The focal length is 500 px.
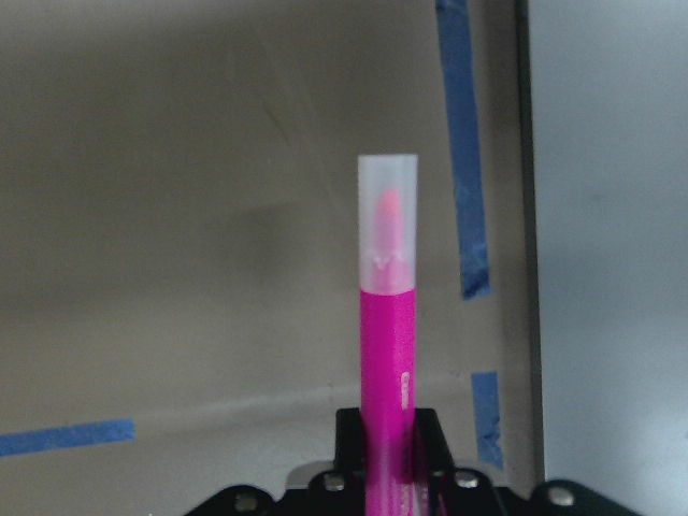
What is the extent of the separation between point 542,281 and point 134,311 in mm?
148

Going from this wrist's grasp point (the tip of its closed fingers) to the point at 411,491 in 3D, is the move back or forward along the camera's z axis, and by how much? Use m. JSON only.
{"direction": "back", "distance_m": 0.051}

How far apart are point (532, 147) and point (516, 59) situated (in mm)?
30

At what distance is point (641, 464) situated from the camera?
7.69 inches

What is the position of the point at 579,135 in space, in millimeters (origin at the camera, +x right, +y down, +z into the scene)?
(76, -41, 163)

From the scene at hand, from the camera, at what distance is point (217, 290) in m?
0.183

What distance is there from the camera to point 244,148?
17.1 cm

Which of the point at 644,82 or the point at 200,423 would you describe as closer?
the point at 644,82

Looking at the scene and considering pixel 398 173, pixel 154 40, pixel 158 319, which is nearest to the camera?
pixel 398 173

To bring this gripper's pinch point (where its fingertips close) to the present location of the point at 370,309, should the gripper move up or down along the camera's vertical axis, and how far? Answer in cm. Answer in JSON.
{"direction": "up", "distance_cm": 4.4}

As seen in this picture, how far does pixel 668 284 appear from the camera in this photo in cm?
17.6

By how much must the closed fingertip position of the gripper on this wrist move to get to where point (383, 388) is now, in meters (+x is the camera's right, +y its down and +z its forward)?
(-0.003, -0.023, -0.026)

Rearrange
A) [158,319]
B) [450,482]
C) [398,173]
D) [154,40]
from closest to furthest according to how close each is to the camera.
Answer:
[450,482] < [398,173] < [154,40] < [158,319]

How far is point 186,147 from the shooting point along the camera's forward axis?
170mm

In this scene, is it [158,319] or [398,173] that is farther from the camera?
[158,319]

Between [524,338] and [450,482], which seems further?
[524,338]

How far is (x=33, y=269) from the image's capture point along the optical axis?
0.590 ft

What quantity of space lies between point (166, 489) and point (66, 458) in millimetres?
42

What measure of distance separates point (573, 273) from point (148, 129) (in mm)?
154

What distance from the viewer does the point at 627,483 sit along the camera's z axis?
0.198 meters

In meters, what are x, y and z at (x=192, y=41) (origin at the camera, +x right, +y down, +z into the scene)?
(-0.050, -0.071, 0.162)

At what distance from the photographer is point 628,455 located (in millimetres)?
194

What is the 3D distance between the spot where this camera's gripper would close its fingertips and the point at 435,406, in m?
0.043

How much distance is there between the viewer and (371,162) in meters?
0.143

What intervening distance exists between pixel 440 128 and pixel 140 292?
12.2 cm

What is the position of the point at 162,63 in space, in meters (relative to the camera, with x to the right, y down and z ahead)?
(-0.060, -0.064, 0.163)

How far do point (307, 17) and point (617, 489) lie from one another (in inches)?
8.34
